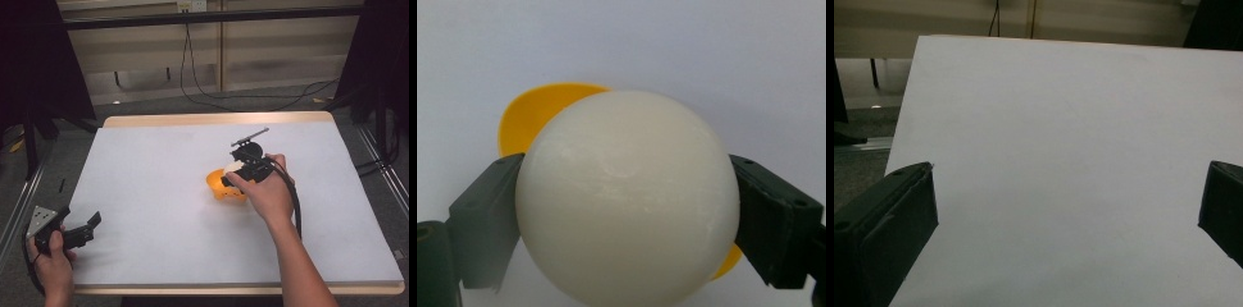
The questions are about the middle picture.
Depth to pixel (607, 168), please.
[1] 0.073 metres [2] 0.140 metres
1
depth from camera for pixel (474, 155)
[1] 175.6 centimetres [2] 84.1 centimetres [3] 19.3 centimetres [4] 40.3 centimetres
3
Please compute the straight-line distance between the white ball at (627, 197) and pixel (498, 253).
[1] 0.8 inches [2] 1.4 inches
2
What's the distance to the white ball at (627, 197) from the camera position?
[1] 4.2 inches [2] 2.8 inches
2
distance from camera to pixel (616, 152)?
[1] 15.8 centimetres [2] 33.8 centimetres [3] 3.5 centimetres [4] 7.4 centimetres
4
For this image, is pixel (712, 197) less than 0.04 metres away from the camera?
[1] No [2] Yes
1
